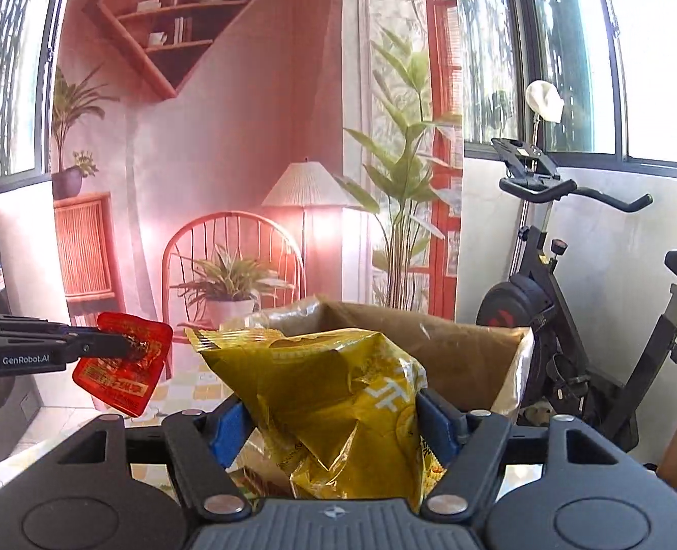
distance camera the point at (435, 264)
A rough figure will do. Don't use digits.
One hundred seventeen centimetres
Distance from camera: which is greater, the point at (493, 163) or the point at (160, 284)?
The point at (493, 163)
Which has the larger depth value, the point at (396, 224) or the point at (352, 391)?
The point at (396, 224)
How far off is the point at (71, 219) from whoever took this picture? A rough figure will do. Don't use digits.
Eighty-seven centimetres
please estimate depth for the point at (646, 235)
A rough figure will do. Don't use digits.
Ninety-two centimetres
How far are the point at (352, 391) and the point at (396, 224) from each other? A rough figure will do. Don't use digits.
One hundred two centimetres
